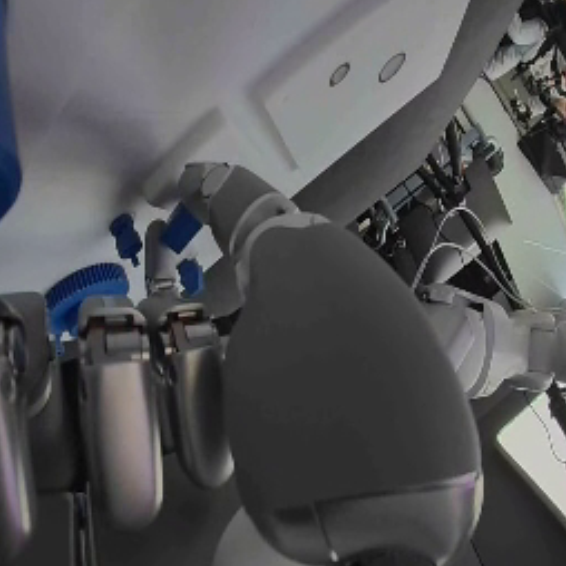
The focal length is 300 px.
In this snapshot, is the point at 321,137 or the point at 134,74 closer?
the point at 134,74

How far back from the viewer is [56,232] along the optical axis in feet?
0.34

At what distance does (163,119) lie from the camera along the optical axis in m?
0.10

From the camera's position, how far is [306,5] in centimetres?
9.5

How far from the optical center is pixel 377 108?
0.675 feet

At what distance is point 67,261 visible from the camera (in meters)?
0.13

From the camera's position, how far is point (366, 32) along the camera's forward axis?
0.12m

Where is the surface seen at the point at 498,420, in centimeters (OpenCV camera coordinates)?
(174.8, 88.0, 201.3)

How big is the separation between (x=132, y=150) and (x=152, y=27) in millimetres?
47

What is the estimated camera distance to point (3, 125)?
0.074 feet

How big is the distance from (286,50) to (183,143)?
2.15 inches

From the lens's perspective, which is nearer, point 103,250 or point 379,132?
point 103,250

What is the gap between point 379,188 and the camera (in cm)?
55.5

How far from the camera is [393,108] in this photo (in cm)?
23.2

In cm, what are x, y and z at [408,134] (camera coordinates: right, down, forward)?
(17.4, -15.7, 37.0)

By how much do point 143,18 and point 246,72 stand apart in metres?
0.05

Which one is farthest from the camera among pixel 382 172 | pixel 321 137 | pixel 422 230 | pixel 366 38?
pixel 422 230

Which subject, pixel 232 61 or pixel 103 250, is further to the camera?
pixel 103 250

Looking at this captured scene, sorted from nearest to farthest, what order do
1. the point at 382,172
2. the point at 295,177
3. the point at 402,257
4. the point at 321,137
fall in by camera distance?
the point at 321,137 → the point at 295,177 → the point at 382,172 → the point at 402,257

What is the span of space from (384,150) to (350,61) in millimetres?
257

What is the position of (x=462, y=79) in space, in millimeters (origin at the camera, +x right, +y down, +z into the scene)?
(230, -196, 306)

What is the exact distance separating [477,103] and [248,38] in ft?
10.93
